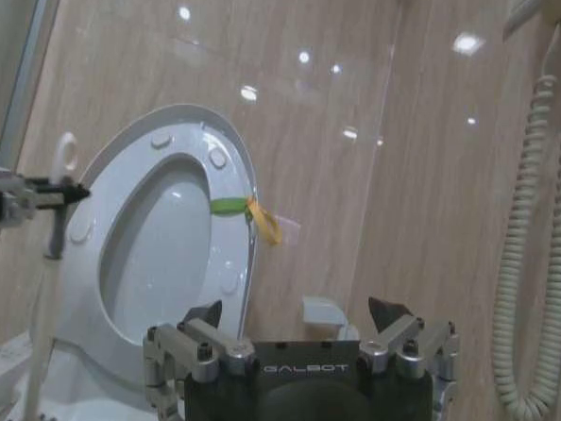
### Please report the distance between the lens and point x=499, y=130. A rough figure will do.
0.40m.

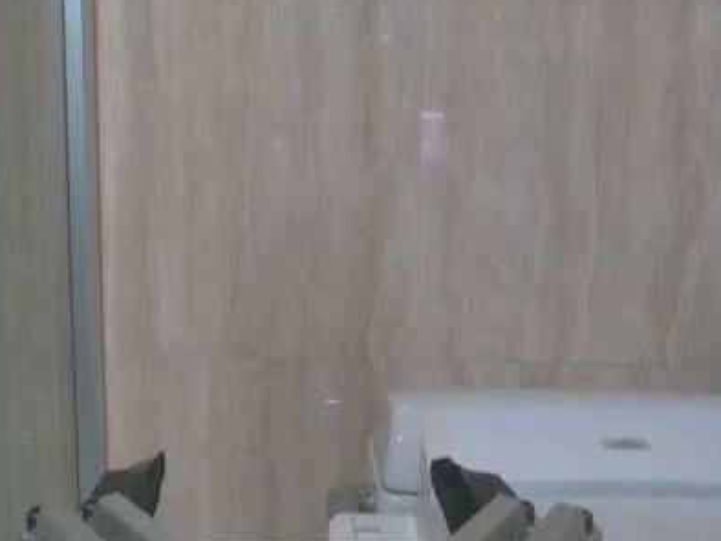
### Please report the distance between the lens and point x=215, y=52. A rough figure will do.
0.75m.

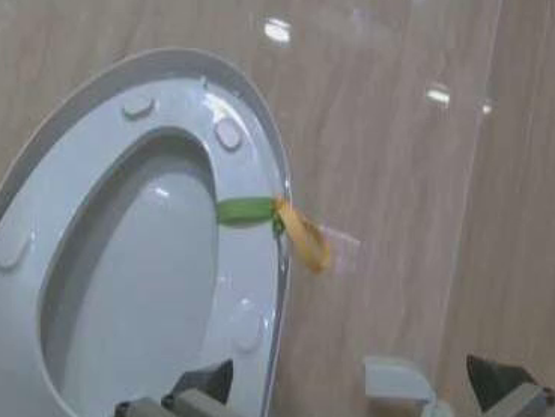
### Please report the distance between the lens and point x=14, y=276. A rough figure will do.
0.60m.

